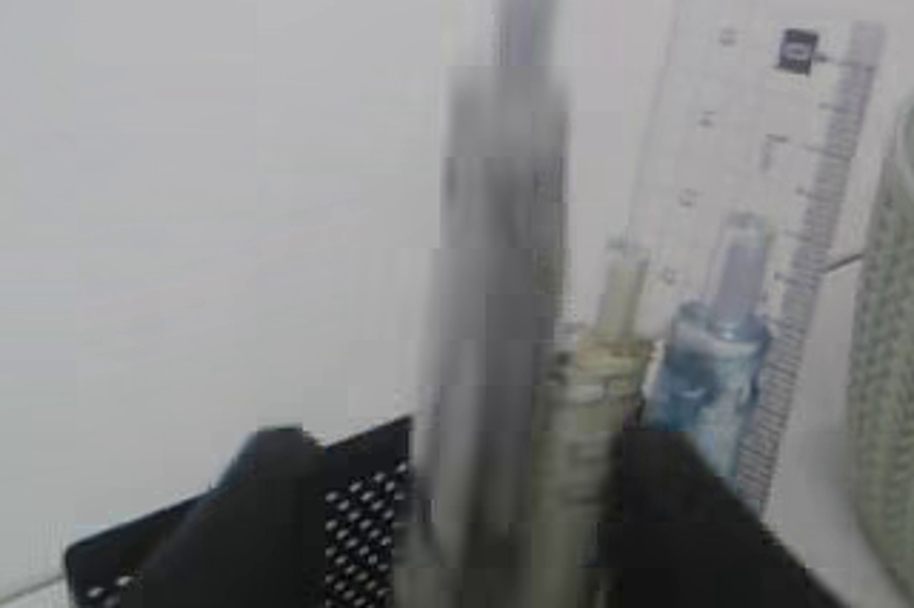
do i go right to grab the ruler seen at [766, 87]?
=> yes
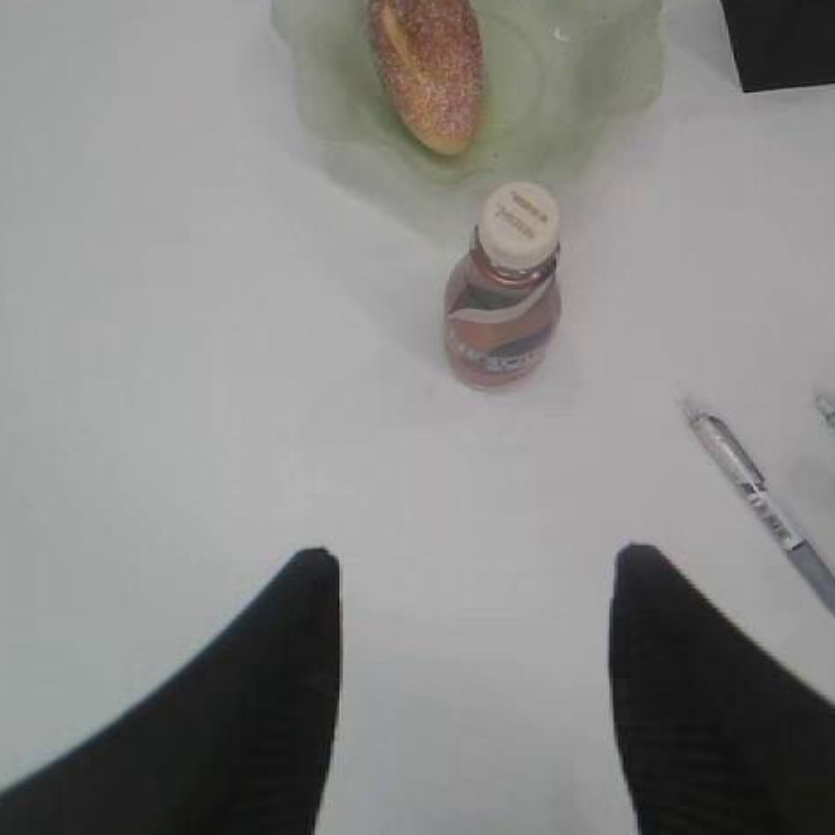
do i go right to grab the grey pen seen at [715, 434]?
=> yes
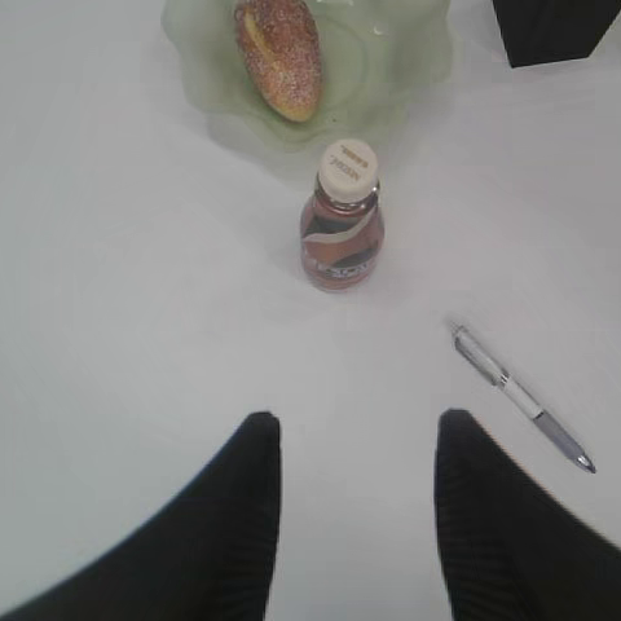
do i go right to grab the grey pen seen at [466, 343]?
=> yes
